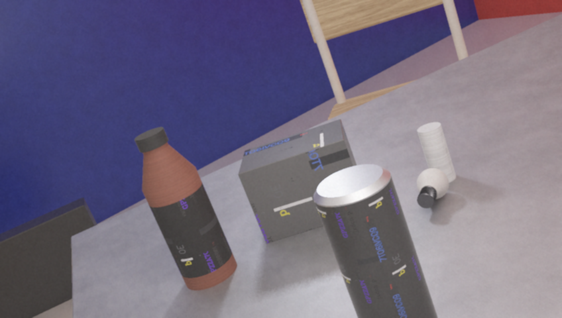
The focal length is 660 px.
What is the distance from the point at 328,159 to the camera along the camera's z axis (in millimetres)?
678

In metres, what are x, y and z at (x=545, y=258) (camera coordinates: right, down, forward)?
(0.204, 0.077, 0.512)

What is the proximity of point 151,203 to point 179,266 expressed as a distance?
0.073m

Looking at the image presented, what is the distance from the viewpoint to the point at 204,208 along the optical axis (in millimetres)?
653

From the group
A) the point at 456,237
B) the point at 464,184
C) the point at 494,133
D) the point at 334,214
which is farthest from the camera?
the point at 494,133

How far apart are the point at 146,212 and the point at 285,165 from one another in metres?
0.341

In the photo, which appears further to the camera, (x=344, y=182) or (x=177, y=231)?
(x=177, y=231)

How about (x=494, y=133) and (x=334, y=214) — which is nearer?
(x=334, y=214)

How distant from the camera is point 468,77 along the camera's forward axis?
998 mm

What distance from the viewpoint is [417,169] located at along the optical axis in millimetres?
754

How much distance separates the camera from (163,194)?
0.633m

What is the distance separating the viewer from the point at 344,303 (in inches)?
21.82

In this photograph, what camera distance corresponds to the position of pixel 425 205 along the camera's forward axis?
64.0cm

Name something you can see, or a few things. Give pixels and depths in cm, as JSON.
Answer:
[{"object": "bulb", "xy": [431, 187], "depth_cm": 64.6}, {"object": "bottle", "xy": [184, 213], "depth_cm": 64.0}, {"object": "box", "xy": [293, 177], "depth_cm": 68.6}, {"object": "cylinder", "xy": [436, 149], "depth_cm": 68.1}]

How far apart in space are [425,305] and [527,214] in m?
0.186

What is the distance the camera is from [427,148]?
685 millimetres

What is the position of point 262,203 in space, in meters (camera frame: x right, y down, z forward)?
(-0.019, 0.046, 0.697)

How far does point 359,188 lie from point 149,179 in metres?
0.281
